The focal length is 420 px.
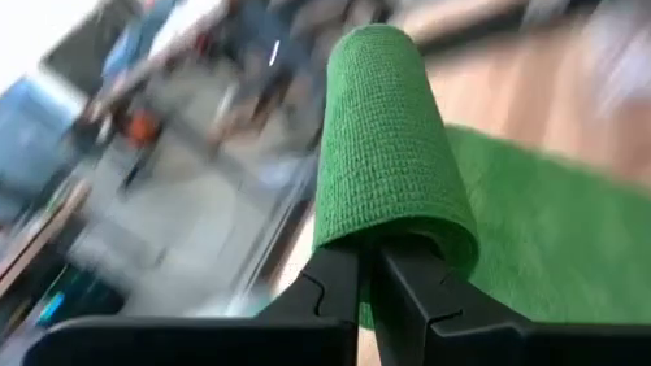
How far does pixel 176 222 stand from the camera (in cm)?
352.8

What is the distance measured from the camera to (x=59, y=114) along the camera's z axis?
3785 millimetres

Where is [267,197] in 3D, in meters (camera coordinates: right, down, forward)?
(-0.374, 0.093, 2.706)

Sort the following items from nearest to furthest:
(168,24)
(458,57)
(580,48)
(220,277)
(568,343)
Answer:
(568,343)
(580,48)
(458,57)
(168,24)
(220,277)

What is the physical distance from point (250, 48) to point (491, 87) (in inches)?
92.93

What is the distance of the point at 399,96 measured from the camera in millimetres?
125

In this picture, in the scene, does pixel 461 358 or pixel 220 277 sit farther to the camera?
pixel 220 277

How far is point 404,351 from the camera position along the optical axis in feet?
0.243

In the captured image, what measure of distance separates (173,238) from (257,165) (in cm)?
95.5

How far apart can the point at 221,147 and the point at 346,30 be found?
3.431ft

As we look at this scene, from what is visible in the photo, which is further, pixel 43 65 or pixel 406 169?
pixel 43 65

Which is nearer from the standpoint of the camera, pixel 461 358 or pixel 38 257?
pixel 461 358

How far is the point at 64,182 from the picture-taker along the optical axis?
12.529 feet

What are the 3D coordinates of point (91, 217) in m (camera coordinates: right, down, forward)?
(-1.906, 0.279, 3.419)

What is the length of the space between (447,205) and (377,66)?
59 mm

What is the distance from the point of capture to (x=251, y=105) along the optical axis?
231.8cm

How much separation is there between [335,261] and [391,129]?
0.047 meters

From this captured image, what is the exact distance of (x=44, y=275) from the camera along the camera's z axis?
115.40 inches

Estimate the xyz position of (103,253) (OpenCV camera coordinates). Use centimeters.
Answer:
(-183.7, 58.4, 348.0)

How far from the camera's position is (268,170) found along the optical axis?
115.35 inches

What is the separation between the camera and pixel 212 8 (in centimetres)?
130.6

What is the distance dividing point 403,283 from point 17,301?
11.721 feet

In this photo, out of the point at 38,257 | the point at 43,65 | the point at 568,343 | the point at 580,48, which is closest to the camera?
the point at 568,343
